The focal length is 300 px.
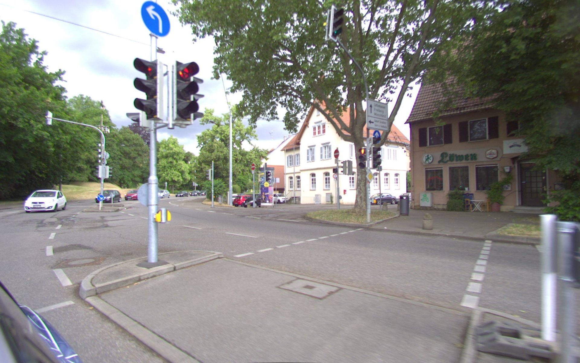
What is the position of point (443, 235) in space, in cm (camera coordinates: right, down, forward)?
(551, 186, 1050)

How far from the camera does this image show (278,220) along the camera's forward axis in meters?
17.4

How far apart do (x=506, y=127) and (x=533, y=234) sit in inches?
459

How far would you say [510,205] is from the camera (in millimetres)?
18228

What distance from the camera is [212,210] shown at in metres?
26.1

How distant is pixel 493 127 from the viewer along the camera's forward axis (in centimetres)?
1892

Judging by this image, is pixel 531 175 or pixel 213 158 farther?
pixel 213 158

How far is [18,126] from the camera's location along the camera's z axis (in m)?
27.5

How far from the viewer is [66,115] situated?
2888cm

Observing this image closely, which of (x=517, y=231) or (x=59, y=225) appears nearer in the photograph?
(x=517, y=231)

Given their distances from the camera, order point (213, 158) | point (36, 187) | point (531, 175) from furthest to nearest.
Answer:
point (36, 187) > point (213, 158) > point (531, 175)

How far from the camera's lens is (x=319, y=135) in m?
39.1

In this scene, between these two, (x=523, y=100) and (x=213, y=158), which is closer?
(x=523, y=100)

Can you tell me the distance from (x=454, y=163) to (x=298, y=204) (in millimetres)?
24538

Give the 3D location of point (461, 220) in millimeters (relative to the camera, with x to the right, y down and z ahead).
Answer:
(8721, 1923, 14962)

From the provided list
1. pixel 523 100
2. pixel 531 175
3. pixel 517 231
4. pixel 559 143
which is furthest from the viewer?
pixel 531 175

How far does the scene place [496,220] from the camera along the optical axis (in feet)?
48.1

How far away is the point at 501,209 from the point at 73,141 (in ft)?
125

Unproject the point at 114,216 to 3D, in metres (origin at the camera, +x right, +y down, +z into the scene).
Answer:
(-11.61, 2.39, 20.47)

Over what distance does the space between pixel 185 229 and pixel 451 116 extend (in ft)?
60.1

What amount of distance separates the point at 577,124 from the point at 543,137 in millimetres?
1522

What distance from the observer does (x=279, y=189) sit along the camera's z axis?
177 ft

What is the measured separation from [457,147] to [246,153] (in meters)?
26.3
